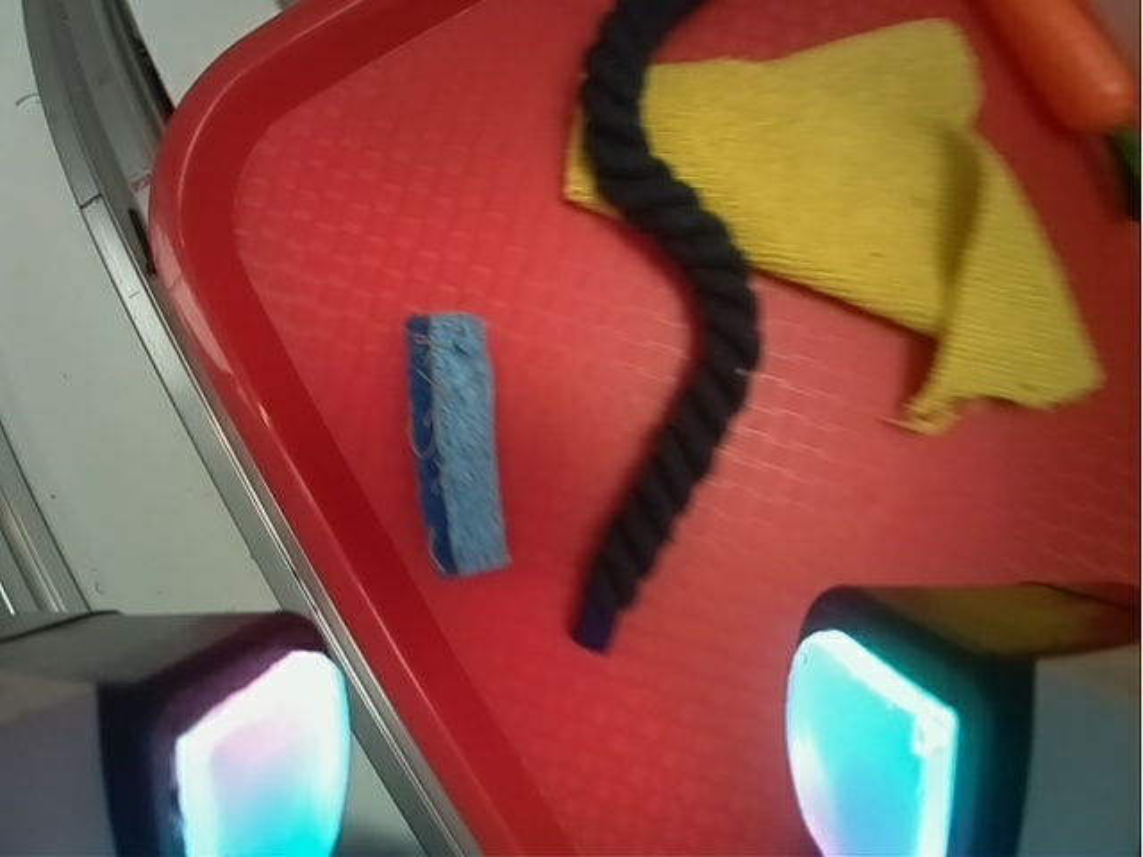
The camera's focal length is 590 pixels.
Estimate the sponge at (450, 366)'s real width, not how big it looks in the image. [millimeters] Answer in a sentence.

The width across the sponge at (450, 366) works out to 21 mm.

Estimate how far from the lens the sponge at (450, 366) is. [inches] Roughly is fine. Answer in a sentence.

Relative to the camera, the sponge at (450, 366) sits at a depth of 6 in.

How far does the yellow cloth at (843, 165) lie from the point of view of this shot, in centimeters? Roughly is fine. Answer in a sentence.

The yellow cloth at (843, 165) sits 16 cm from the camera.

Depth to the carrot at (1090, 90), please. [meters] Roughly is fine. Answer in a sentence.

Seen from the camera, the carrot at (1090, 90) lies at a depth of 0.15 m.

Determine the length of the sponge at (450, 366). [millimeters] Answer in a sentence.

Judging from the image, the sponge at (450, 366) is about 64 mm long.

